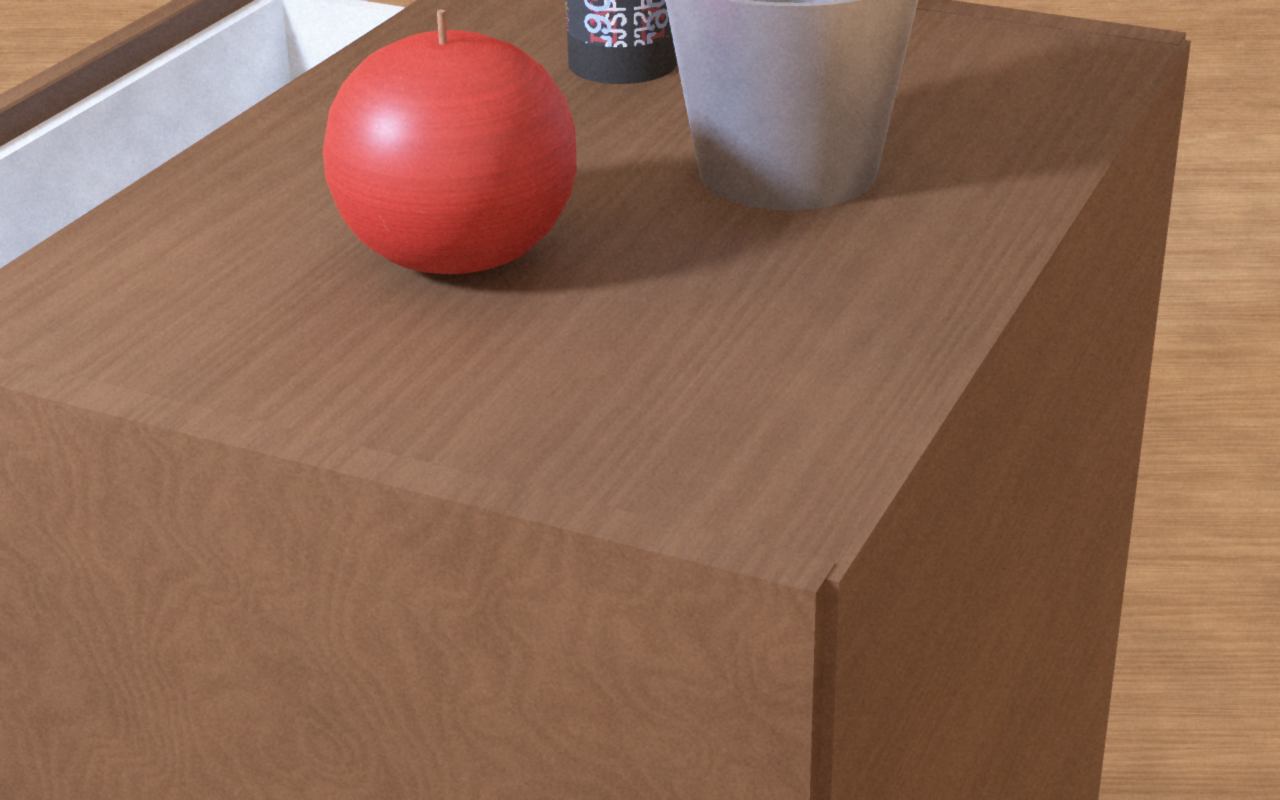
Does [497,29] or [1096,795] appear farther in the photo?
[1096,795]

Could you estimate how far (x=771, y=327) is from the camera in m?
0.635

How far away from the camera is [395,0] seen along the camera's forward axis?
226.5 cm

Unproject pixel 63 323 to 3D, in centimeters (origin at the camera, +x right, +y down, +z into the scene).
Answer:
(-17.6, -2.3, 64.6)

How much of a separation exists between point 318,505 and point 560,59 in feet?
0.981

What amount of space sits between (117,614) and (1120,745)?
0.719m

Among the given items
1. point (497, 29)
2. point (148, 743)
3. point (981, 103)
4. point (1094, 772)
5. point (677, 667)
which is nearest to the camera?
point (677, 667)

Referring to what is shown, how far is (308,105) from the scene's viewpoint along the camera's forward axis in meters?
0.789

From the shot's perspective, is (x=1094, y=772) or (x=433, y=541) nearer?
(x=433, y=541)

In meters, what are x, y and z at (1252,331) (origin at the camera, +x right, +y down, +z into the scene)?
(0.467, -0.052, 1.609)

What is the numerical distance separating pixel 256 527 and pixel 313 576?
21 millimetres

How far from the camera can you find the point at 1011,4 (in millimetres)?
2221

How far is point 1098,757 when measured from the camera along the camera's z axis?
1.000 m

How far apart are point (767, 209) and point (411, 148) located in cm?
13.8

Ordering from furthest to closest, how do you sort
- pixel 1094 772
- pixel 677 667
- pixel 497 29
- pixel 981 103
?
pixel 1094 772
pixel 497 29
pixel 981 103
pixel 677 667

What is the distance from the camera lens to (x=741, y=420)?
1.935 ft

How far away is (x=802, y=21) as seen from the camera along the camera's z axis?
0.657 metres

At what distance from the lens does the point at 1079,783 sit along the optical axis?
96.1 centimetres

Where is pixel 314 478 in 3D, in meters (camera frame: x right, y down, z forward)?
(-0.089, 0.021, 0.575)

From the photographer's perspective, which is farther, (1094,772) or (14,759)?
(1094,772)

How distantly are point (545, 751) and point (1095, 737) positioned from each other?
1.510ft

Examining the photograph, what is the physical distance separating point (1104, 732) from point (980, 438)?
413 mm

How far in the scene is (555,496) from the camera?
55.7 cm
